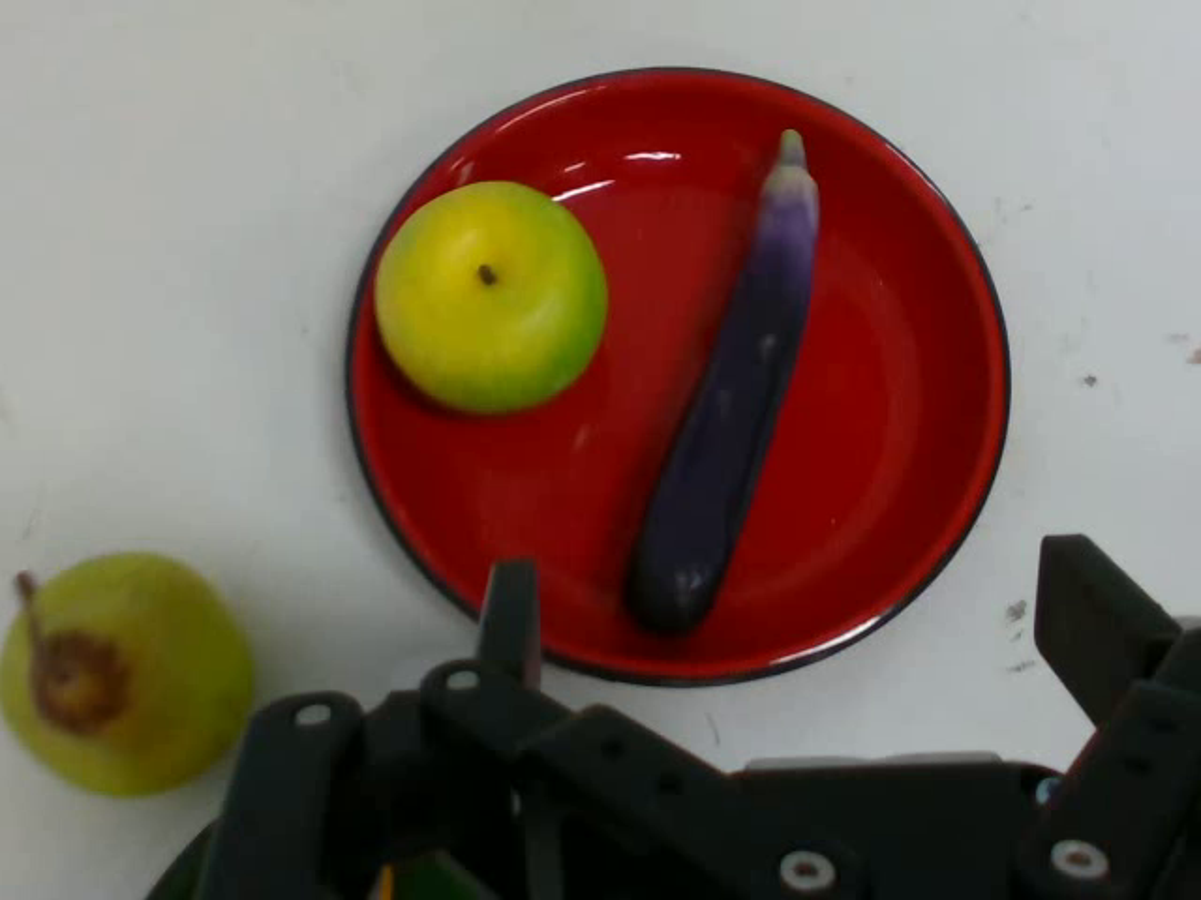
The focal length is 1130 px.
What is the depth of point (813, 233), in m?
0.43
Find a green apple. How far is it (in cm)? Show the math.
Location: (492, 297)
Endpoints: (386, 351), (594, 247)
Apparent span = √((594 − 386)² + (351 − 247)²) = 233 px
Physical span ≈ 8.2 cm
Depth = focal length × physical span / apparent span = 1130 × 8.2 / 233 = 39.8 cm
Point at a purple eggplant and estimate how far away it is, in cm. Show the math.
Location: (732, 404)
Endpoints: (653, 632), (815, 184)
Apparent span = √((815 − 653)² + (632 − 184)²) = 476 px
Physical span ≈ 18.1 cm
Depth = focal length × physical span / apparent span = 1130 × 18.1 / 476 = 43.0 cm
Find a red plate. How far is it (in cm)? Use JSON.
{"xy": [899, 375], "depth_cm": 44.2}
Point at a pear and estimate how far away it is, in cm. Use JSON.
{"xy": [121, 666], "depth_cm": 32.6}
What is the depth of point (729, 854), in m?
0.10
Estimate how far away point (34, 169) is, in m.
0.48
